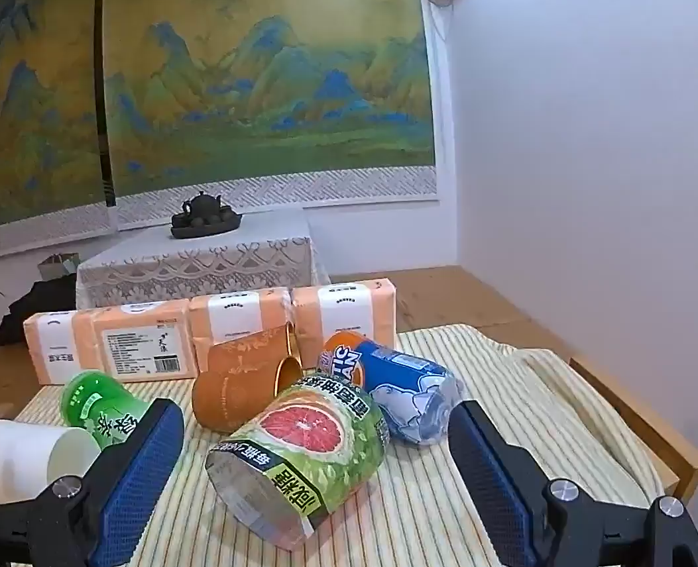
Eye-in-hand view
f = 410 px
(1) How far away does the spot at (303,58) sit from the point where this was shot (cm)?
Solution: 155.3 cm.
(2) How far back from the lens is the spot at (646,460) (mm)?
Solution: 262 mm.
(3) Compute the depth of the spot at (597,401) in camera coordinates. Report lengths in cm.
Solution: 34.6 cm.
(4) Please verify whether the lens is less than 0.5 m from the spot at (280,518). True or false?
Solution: True.
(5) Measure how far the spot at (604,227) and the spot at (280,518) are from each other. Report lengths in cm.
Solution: 100.7 cm.
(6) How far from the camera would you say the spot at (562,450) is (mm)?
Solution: 283 mm.
